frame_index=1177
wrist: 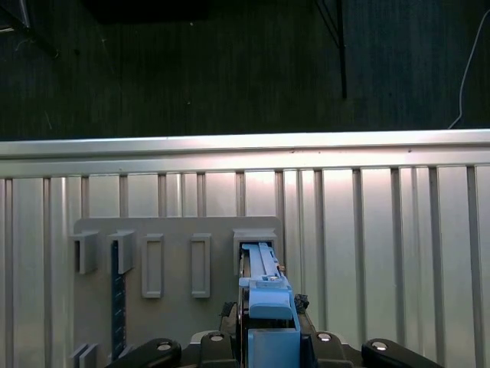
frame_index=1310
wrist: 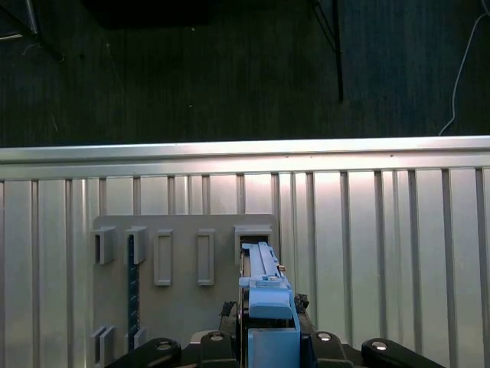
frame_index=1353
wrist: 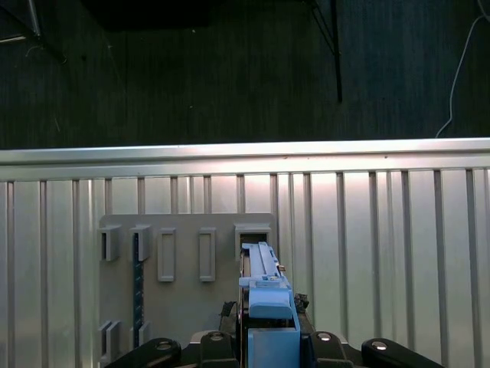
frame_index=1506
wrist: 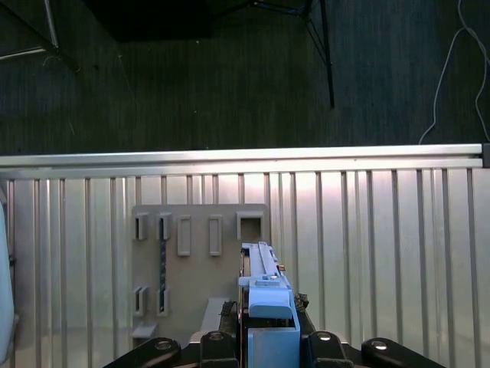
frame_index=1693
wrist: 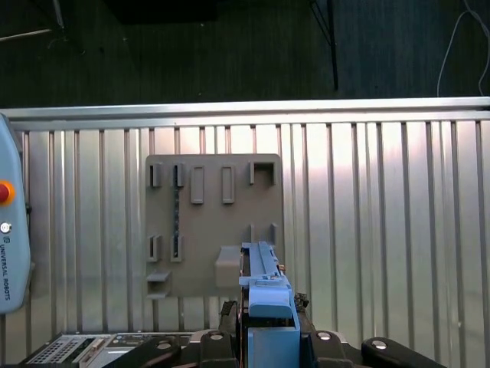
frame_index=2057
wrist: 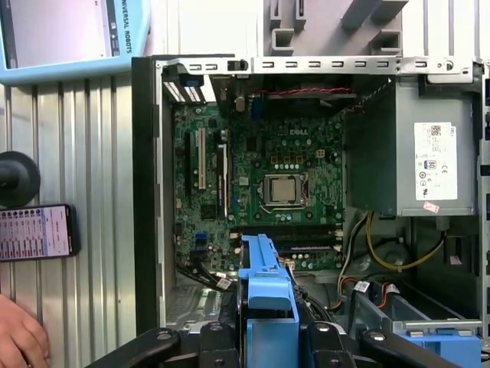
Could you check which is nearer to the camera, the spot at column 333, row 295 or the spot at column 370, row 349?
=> The spot at column 370, row 349
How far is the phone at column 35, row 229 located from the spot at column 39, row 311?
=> 128 millimeters
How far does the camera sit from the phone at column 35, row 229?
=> 441 millimeters
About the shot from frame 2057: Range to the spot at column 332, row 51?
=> 450 millimeters
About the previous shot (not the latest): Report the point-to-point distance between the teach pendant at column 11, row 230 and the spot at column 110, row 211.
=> 133 millimeters
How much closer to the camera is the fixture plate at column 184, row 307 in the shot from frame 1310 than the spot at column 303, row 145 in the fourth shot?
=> 956 millimeters
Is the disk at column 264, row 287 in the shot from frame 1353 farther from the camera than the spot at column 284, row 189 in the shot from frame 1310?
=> No
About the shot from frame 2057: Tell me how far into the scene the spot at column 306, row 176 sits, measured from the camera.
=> 438 millimeters
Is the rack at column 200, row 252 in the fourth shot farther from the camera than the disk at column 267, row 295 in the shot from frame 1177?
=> Yes
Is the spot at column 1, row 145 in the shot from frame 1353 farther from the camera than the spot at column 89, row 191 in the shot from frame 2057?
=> Yes
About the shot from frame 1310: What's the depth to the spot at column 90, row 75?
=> 1172 millimeters
